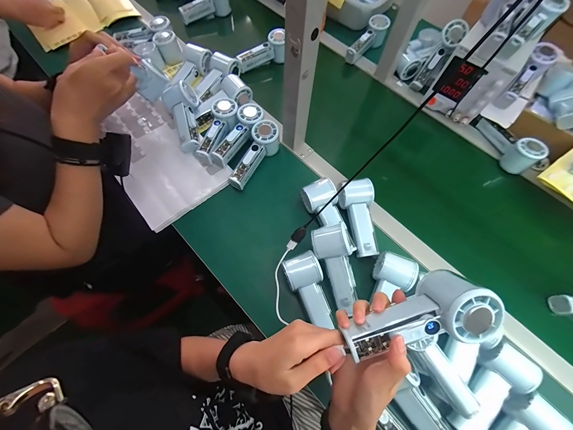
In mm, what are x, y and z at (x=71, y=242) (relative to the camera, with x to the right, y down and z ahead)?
(-355, 46, 396)

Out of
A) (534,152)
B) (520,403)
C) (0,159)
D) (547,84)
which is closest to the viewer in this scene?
(0,159)

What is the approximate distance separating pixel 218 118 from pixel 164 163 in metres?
0.155

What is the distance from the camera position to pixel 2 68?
0.684 meters

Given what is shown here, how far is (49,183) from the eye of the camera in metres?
0.357

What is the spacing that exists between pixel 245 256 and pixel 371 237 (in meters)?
0.286

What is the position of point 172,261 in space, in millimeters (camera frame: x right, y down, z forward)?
(-320, 129, 675)

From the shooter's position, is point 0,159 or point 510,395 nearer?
point 0,159

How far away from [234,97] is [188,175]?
213 mm

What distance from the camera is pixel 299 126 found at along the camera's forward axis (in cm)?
50.3

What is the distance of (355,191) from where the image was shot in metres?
0.457

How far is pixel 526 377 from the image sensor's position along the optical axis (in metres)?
0.351

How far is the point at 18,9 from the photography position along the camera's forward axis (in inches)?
25.77

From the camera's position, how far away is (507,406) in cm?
35.3

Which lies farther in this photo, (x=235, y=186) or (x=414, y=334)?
(x=235, y=186)

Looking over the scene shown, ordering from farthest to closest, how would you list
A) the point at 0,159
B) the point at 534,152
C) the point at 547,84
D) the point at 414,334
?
the point at 547,84 > the point at 534,152 > the point at 0,159 > the point at 414,334

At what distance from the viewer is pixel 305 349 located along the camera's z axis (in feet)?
0.810

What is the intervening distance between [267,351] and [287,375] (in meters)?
0.032

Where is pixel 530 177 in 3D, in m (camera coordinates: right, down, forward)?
(0.557, -0.086, 0.549)

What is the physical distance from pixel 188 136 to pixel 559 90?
2.901ft

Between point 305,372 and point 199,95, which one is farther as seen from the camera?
point 199,95

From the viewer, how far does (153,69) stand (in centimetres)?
49.1

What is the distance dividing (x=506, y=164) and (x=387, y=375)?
0.594 metres
